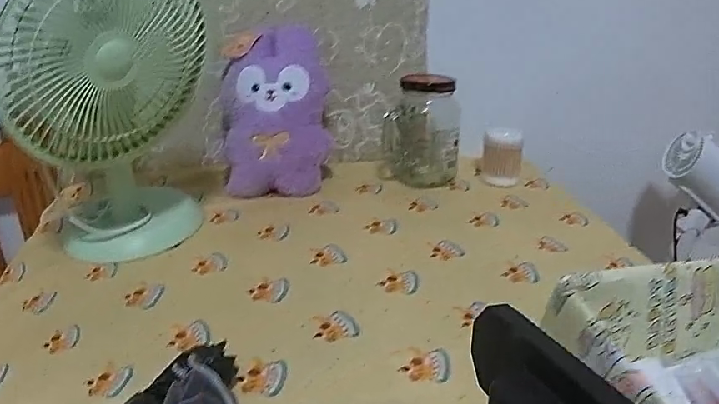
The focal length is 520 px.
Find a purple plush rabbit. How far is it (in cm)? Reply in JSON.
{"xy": [278, 113], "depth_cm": 59.4}
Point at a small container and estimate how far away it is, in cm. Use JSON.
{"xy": [503, 157], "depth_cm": 66.1}
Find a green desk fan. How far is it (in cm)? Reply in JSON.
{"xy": [103, 88], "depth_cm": 37.2}
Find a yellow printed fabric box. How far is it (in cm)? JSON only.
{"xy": [641, 309], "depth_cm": 29.9}
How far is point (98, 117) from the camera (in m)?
0.386
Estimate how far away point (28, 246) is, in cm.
51.7
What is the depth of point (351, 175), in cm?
69.8
